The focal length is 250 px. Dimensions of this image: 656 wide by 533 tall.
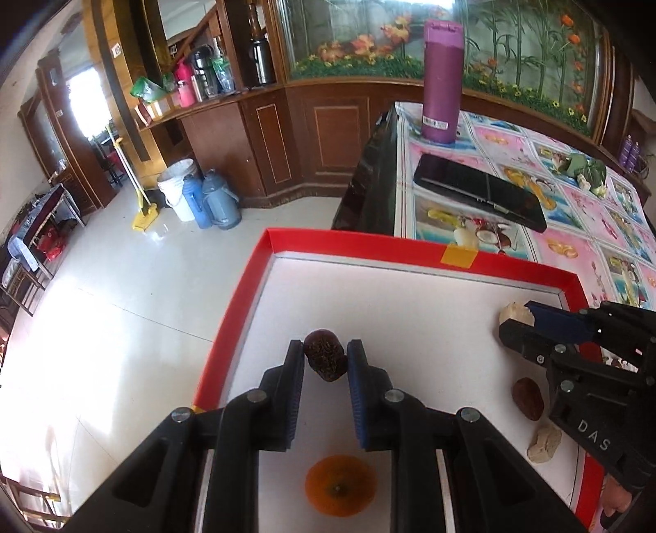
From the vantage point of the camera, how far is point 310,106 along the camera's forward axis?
41.52 inches

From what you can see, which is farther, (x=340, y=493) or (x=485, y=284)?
(x=485, y=284)

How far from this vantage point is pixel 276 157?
128.3 centimetres

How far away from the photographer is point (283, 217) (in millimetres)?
1450

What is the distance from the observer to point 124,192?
2.248 metres

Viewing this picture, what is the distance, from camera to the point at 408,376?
13.1 cm

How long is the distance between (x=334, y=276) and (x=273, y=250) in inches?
1.91

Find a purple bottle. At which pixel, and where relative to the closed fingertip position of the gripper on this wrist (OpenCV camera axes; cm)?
(442, 82), offset (17.6, -33.3, 12.6)

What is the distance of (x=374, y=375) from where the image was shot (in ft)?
0.294

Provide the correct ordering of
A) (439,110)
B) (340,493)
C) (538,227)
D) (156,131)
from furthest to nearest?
(156,131) > (439,110) > (538,227) > (340,493)

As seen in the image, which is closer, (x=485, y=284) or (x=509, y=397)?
(x=509, y=397)

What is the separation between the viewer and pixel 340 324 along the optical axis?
153 millimetres

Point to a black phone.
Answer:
[480, 191]

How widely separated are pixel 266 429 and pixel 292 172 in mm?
1516

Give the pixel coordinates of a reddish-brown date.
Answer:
(528,399)

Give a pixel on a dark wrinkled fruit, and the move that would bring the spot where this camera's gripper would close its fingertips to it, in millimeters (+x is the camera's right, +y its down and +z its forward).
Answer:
(325,360), offset (1, 1, -16)

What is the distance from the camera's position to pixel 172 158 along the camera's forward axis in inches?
56.94

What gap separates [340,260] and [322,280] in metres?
0.020

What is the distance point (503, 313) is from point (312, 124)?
1329 millimetres

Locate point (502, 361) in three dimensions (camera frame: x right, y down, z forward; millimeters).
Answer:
(116, 51, 129)

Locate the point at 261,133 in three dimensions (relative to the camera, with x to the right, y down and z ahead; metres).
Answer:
(-0.329, -0.788, 1.133)
